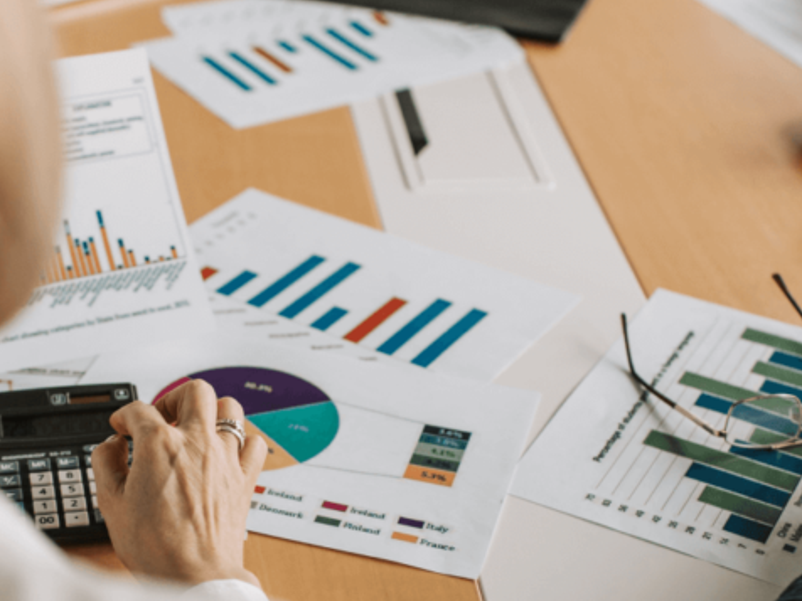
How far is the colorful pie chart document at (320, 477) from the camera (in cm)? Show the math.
Edge pixels: (82, 378), (514, 472)
True size ≈ 33.2 cm
Apparent size = √((514 − 82)² + (472 − 378)²) = 442 px
Focal length ≈ 1210 px
Distance = focal length × true size / apparent size = 1210 × 33.2 / 442 = 90.9 cm
